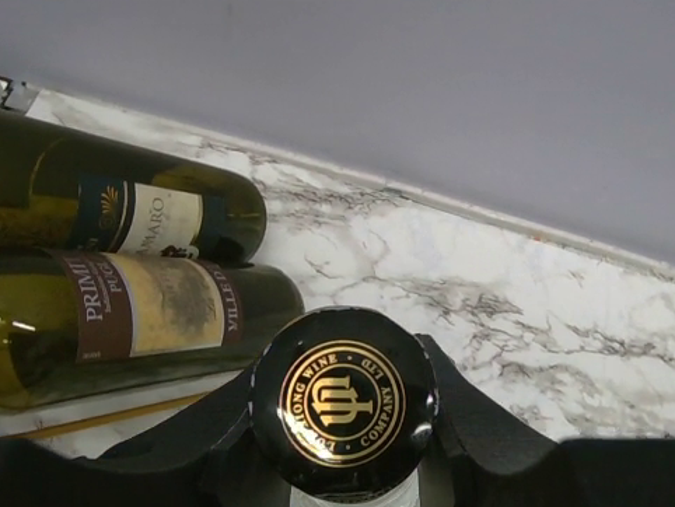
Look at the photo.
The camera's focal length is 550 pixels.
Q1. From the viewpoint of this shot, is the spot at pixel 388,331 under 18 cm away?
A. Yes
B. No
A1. A.

